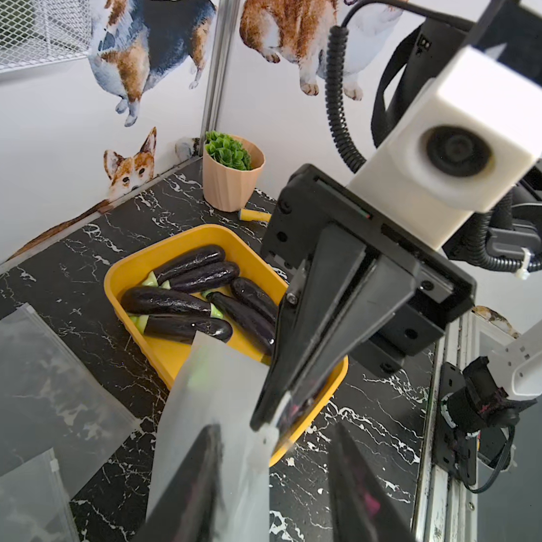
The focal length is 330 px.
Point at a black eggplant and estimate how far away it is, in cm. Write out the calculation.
Location: (213, 275)
Endpoints: (172, 289), (239, 267)
Size in pixels = sqrt((239 - 172)^2 + (289 - 267)^2) = 71 px
Actual size ≈ 12.1 cm
Distance from the camera = focal length * actual size / size in pixels = 330 * 12.1 / 71 = 56.2 cm
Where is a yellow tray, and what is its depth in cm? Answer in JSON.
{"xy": [134, 269], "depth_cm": 52.7}
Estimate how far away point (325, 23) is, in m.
0.642
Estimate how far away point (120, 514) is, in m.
0.373
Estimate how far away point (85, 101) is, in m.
0.526
